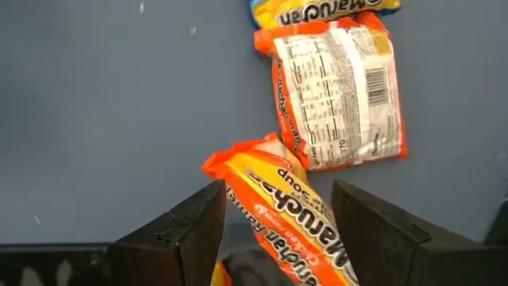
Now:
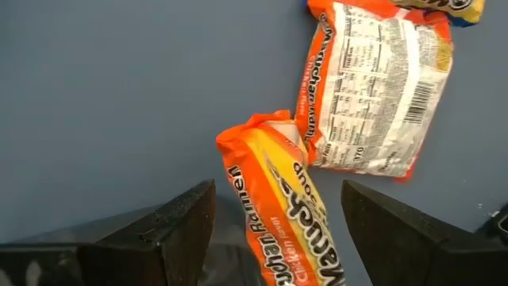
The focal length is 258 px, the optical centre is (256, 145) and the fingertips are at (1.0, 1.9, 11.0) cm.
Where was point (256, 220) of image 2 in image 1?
[255, 221]
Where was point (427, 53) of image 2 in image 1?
[365, 46]
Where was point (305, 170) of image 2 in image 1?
[292, 173]
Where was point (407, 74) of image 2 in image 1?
[352, 68]
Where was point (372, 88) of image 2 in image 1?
[328, 90]
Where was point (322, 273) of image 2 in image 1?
[328, 251]
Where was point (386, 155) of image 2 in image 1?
[371, 139]
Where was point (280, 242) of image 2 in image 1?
[282, 234]
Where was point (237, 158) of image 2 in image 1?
[222, 177]
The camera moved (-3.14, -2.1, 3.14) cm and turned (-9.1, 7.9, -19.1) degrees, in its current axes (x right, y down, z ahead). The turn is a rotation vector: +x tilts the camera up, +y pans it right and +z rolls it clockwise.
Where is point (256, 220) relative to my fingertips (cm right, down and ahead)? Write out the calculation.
Match in image 1: (255, 221)
Lens distortion: small
Corrected for the turn = (255, 221) rotated by (9.1, -7.9, 19.1) degrees = (203, 169)
Shift in x = 203 - 256 = -53 px
Pixels from centre = 203 - 256 = -53 px
Depth = (focal length · move right - pixels from centre · move ahead) / shift = (258 · (-3.14) - (-53) · 3.14) / (-53) = (-810.12 - (-166.42)) / (-53) = -643.7 / (-53) = 12.1 cm
Right of the camera = (x - centre x) · depth / focal length = (256 - 256) · 12.1 / 258 = 0.0 cm
Down from the camera = (y - centre y) · depth / focal length = (220 - 145) · 12.1 / 258 = 3.5 cm
Offset = (right, down, depth) - fingertips = (0.0, 3.5, 12.1) - (1.0, 1.9, 11.0) = (-1.0, 1.6, 1.1) cm
Between the fingers? no
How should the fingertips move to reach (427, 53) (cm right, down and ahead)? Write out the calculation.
Match in image 1: (365, 46)
Lens distortion: small
Corrected for the turn = (365, 46) rotated by (9.1, -7.9, 19.1) degrees = (364, 41)
Shift in x = 364 - 427 = -63 px
Pixels from centre = 364 - 256 = 108 px
Depth = (focal length · move right - pixels from centre · move ahead) / shift = (258 · (-3.14) - 108 · 3.14) / (-63) = (-810.12 - 339.12) / (-63) = -1149.24 / (-63) = 18.2 cm
Right of the camera ≈ 12.2 cm
Down from the camera ≈ -6.6 cm
Offset = (right, down, depth) - fingertips = (12.2, -6.6, 18.2) - (1.0, 1.9, 11.0) = (11.2, -8.5, 7.2) cm
Between the fingers? no
